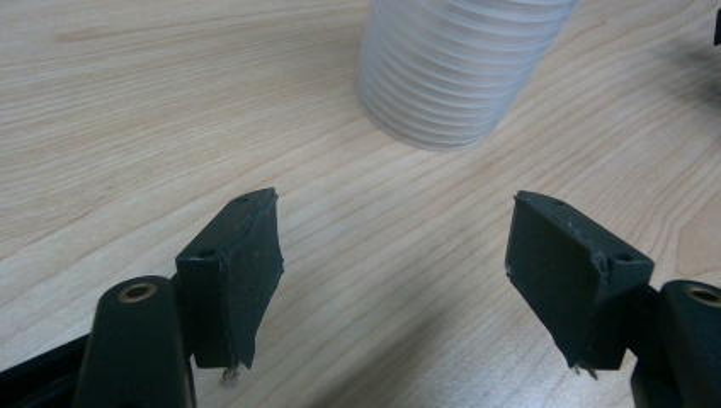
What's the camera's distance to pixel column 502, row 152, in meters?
0.164m
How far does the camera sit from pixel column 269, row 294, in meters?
0.088m
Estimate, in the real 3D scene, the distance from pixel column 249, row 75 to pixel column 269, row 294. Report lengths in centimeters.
11.3cm
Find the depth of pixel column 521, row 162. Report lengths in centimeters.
16.3cm
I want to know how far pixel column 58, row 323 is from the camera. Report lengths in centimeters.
9.9cm
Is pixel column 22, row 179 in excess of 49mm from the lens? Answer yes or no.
yes
